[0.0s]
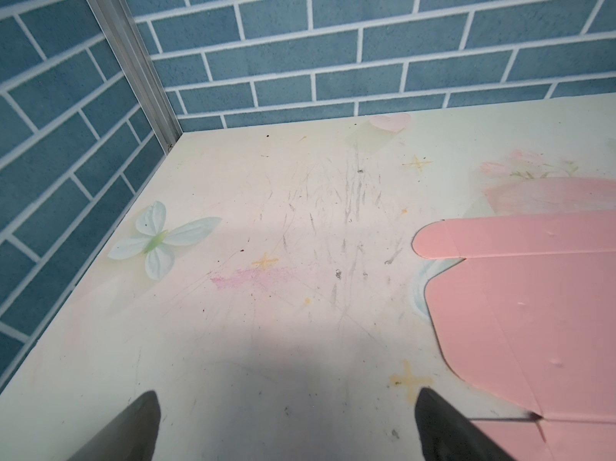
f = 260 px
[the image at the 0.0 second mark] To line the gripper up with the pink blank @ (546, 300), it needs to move 179mm right.
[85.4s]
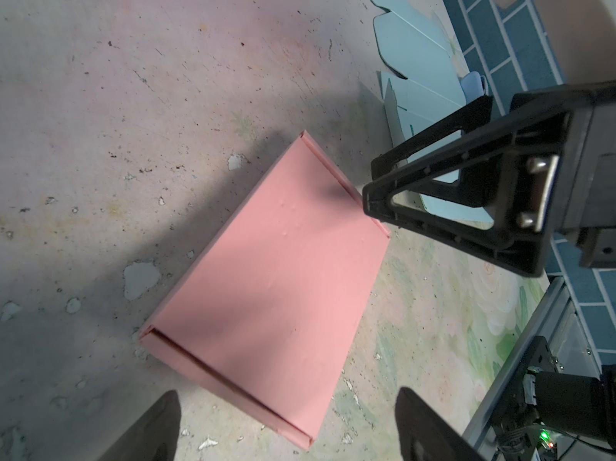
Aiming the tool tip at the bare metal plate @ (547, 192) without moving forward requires 103mm right and 62mm up.
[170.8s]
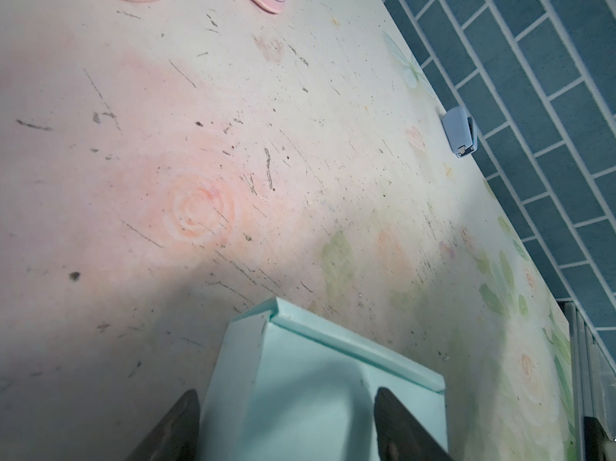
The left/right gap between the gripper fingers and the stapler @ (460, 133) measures 247mm right.
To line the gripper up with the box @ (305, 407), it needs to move 7mm right.
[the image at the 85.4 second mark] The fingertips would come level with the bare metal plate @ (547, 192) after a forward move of 37mm.
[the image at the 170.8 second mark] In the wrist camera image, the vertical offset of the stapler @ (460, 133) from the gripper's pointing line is 63mm up.
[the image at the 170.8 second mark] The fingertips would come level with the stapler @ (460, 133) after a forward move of 326mm.
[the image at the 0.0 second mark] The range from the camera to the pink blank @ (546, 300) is 176mm.
